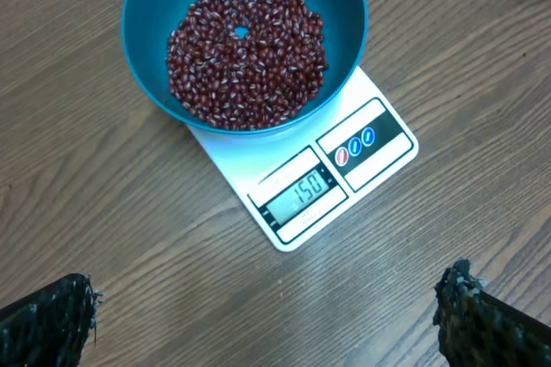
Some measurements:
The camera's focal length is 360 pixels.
Question: After a 0.099 m push forward along its pointing axis, is the end effector still shy of the white rectangular digital kitchen scale at (301, 172)? Return JSON.
Answer: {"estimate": true}

Question: Distance the end effector must still advance to draw even with the display at (301, 194) (m)? Return JSON.
Answer: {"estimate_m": 0.191}

Question: The display at (301, 194) sideways from the fingers: how far (m)? Return JSON. Count left as positive.
Answer: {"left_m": -0.028}

